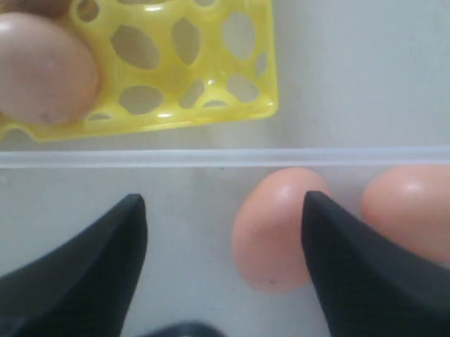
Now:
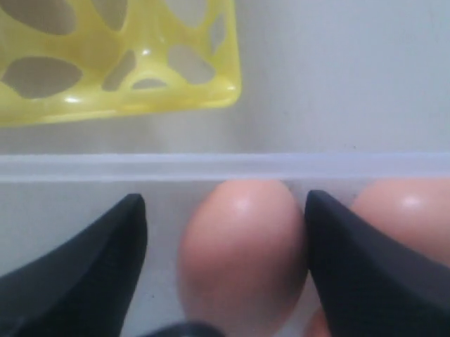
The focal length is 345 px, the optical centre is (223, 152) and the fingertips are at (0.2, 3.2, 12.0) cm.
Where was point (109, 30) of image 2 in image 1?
[183, 64]
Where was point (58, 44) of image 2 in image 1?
[147, 76]
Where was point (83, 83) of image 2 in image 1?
[165, 103]
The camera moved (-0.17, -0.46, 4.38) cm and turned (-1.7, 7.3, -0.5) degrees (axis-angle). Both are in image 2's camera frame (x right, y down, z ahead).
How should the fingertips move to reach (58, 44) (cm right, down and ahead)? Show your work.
Same point in image 1: (147, 76)
Lens distortion: small
Corrected for the turn = (147, 76) rotated by (1.7, -7.3, 0.5) degrees = (99, 61)
Disparity in x = 99 - 58 = 41 px
Pixels from centre = 99 - 223 = -124 px
Depth = (focal length * move right - pixels from centre * move ahead) / disparity = (345 * (-0.17) - (-124) * 4.38) / 41 = (-58.65 - (-543.12)) / 41 = 484.47 / 41 = 11.8 cm
Right of the camera = (x - centre x) * depth / focal length = (58 - 223) * 11.8 / 345 = -5.6 cm
Down from the camera = (y - centre y) * depth / focal length = (44 - 152) * 11.8 / 345 = -3.7 cm
Offset = (right, down, depth) - fingertips = (-5.6, -3.7, 11.8) - (0.2, 3.2, 12.0) = (-5.8, -6.9, -0.2) cm
Between the fingers? no
